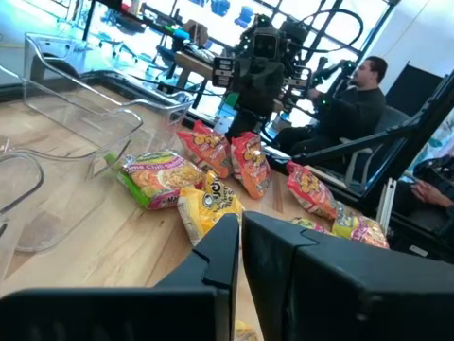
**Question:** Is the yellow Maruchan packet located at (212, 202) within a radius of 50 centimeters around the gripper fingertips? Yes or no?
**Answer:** Yes.

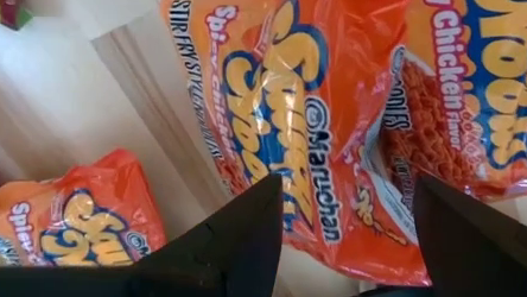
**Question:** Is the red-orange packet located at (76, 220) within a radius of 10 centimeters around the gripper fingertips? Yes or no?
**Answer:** No.

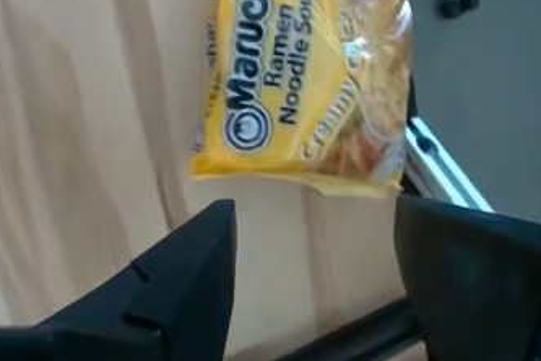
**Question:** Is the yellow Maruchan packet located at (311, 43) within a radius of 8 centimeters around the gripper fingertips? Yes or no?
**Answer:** No.

